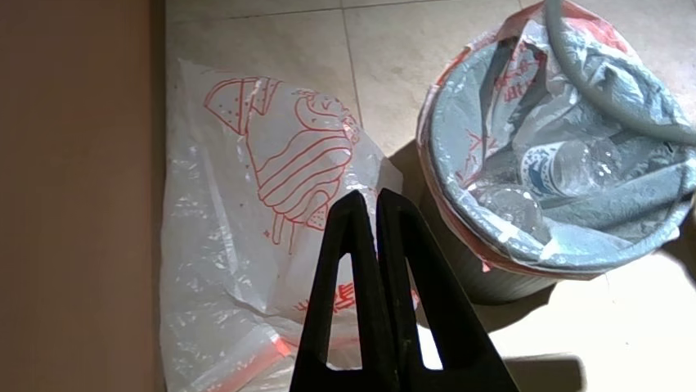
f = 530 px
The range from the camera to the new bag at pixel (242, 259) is 63.0 cm.
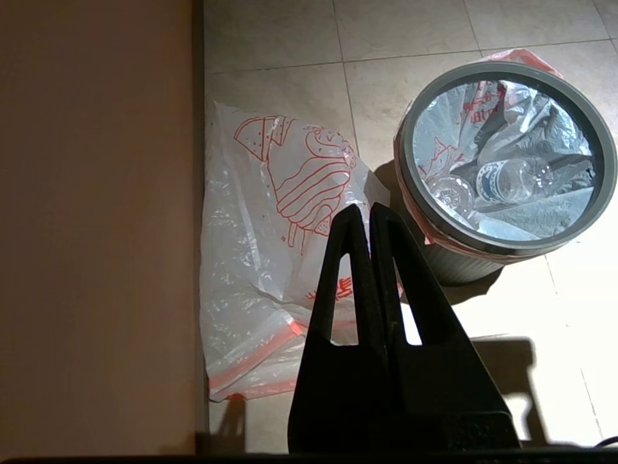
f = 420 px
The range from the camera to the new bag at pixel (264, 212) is 66.2 cm.
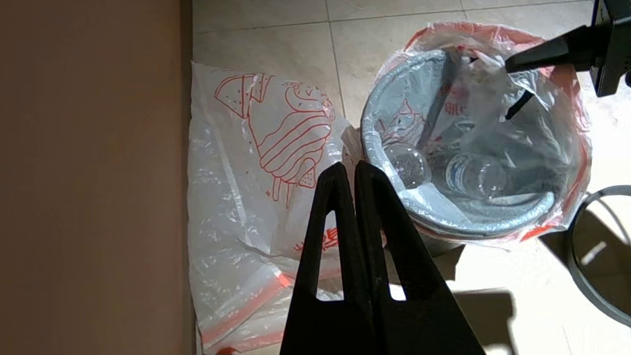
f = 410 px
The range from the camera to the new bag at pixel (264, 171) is 64.7 cm.
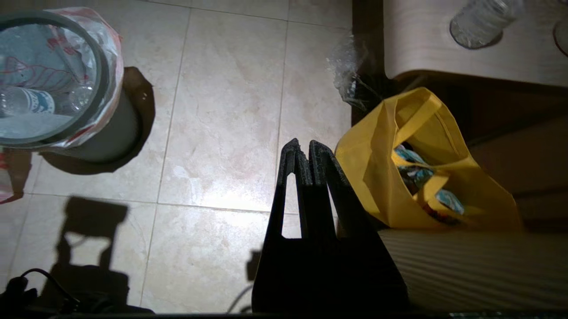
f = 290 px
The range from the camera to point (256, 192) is 77.9 cm.
